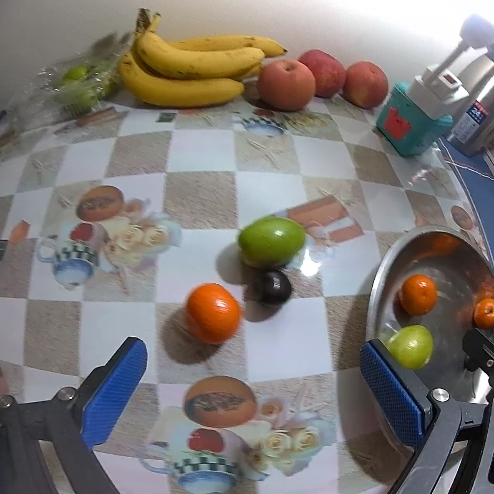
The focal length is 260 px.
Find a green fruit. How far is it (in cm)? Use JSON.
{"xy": [270, 240], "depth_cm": 18.0}
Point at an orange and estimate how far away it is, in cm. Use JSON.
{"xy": [212, 310], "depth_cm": 15.3}
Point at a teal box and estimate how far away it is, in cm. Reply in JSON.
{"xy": [403, 122], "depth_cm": 25.5}
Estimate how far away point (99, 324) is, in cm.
17.2
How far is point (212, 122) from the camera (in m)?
0.257
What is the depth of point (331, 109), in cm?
30.3
